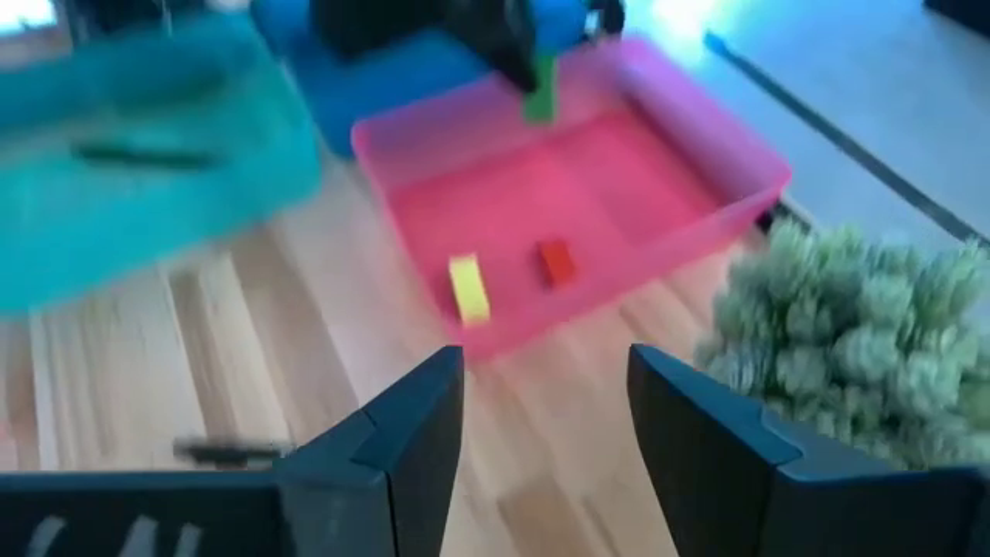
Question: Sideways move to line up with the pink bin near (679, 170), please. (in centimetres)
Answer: right 13.5 centimetres

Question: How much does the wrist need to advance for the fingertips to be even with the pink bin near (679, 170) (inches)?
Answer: 13.0 inches

